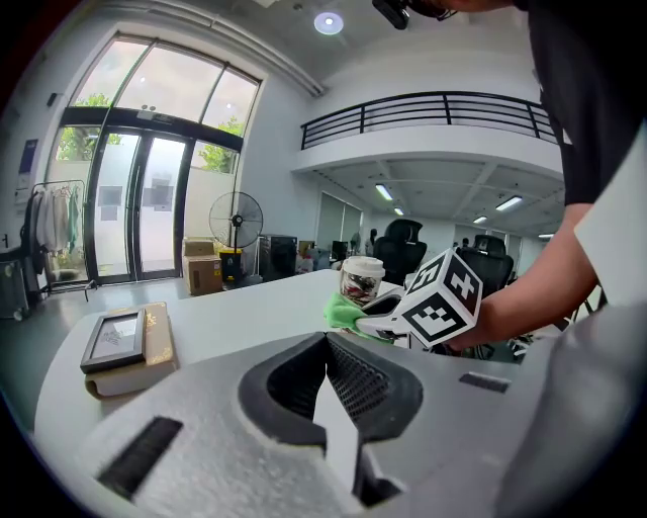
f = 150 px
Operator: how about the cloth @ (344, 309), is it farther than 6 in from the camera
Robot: yes
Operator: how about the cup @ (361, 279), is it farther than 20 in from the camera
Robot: no
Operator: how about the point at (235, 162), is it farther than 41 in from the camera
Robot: yes
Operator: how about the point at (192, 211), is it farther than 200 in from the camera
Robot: no
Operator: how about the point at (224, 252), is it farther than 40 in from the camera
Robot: yes
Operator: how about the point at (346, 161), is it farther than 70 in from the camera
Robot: yes
